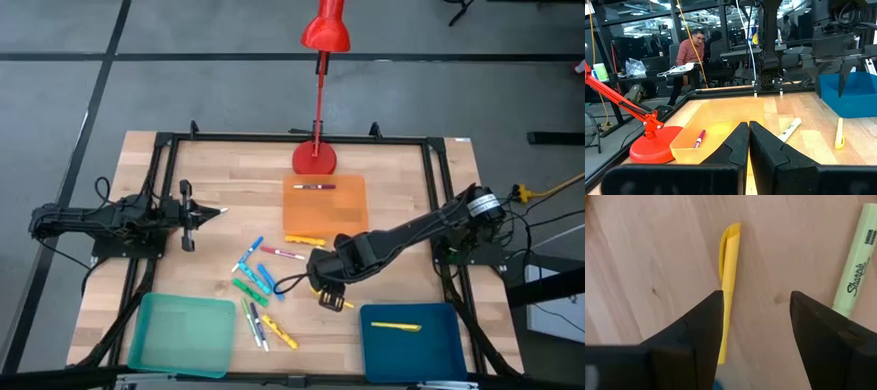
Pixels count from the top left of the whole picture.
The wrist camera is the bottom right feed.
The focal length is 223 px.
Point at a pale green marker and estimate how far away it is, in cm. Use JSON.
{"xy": [859, 268], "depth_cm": 18.7}
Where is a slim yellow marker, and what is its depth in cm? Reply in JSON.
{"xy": [727, 275], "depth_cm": 20.3}
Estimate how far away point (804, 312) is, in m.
0.087
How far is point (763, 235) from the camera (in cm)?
20.4
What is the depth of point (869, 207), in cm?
18.1
